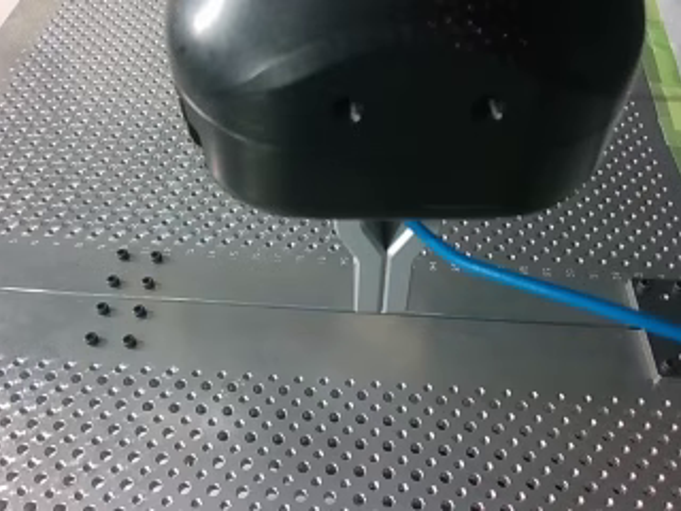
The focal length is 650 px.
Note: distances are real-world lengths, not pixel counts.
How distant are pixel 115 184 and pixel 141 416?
0.261m

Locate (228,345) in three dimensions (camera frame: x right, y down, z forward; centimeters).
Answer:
(-9.0, 7.3, 51.5)

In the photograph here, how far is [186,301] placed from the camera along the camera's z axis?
0.545 metres

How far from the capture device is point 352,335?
526mm

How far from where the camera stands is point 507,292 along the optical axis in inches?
21.98

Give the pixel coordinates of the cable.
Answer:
(554, 290)

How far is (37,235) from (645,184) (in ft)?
1.924

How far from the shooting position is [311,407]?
0.482 m

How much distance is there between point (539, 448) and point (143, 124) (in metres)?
0.509

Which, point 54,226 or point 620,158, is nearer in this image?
point 54,226

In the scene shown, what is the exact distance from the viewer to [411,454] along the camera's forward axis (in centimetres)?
46.0

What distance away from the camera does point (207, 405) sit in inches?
18.91

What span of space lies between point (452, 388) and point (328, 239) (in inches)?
7.13

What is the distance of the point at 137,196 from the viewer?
2.055 ft

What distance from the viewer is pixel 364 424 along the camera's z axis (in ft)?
1.554

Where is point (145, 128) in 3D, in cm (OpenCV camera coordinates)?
(-20.8, -13.5, 69.4)

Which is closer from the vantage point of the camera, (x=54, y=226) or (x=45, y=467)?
(x=45, y=467)

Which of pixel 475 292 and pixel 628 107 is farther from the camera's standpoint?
pixel 628 107
